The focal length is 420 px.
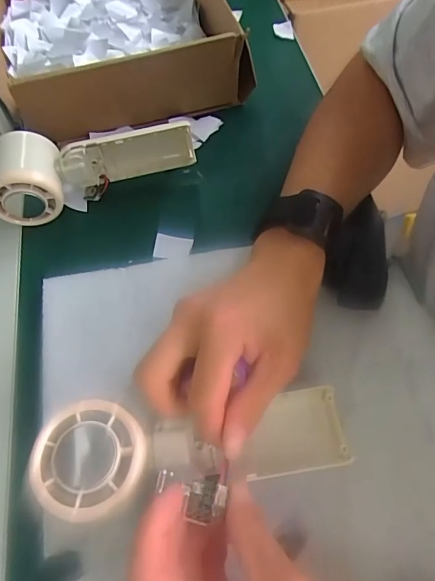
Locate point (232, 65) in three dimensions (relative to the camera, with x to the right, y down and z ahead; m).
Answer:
(0.014, -0.205, 0.376)

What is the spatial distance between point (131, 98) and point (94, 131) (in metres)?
0.050

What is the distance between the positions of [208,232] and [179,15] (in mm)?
261

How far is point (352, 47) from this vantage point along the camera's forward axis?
27.61 inches

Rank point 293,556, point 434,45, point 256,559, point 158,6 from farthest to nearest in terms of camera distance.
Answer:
1. point 158,6
2. point 434,45
3. point 293,556
4. point 256,559

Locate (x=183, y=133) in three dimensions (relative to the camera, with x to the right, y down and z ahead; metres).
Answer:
(-0.027, -0.125, 0.332)

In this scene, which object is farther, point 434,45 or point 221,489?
point 434,45

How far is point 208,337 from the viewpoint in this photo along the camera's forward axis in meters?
0.215

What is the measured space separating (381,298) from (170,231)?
171 mm

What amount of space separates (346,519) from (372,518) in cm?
1.5

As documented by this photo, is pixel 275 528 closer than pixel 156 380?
No

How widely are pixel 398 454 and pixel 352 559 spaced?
0.210 ft

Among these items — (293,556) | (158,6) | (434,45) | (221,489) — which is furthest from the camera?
(158,6)

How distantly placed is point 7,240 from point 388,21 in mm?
345

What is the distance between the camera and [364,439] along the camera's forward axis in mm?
269

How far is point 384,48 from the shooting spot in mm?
307

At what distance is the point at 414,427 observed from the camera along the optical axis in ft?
0.880

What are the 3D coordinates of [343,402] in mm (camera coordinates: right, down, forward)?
(81, 72, 277)

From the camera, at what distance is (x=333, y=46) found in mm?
688

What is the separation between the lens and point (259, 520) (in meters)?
0.205

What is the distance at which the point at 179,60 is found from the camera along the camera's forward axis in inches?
13.88

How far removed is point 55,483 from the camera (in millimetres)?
207

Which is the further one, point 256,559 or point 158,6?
point 158,6
